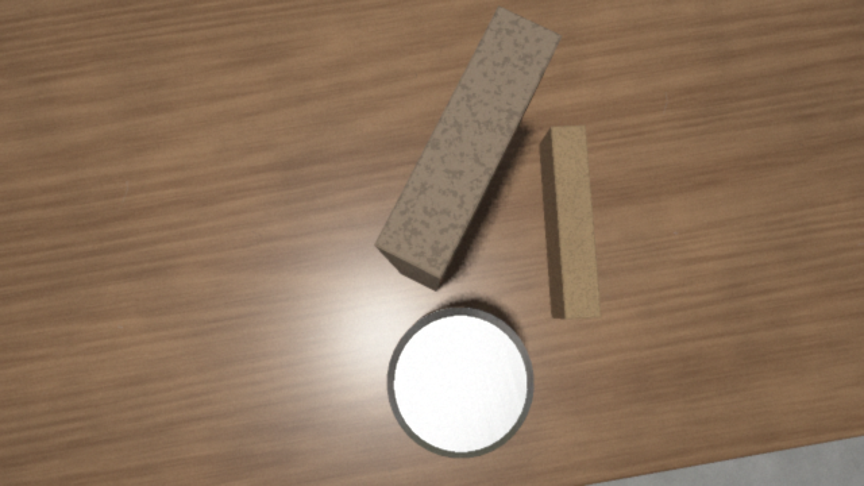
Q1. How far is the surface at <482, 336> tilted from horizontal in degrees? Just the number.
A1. 0

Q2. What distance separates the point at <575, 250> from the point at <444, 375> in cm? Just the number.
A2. 13.2

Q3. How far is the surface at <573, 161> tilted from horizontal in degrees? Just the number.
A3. 0

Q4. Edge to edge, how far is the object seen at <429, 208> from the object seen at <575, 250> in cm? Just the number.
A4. 2.6

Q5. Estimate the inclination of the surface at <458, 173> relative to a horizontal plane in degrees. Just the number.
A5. 0

